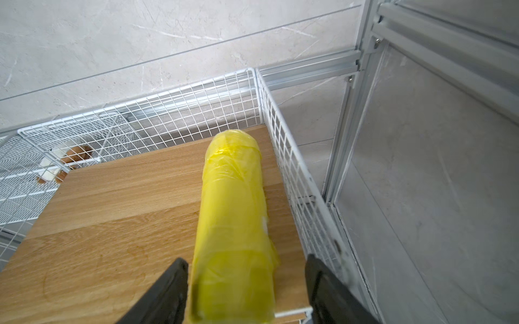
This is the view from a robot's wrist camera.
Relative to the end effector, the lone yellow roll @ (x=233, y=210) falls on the left.
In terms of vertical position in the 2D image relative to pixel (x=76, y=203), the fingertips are further down.
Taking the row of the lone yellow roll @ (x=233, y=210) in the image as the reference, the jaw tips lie below it.
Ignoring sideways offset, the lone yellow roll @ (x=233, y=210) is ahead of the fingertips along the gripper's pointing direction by 28 mm.
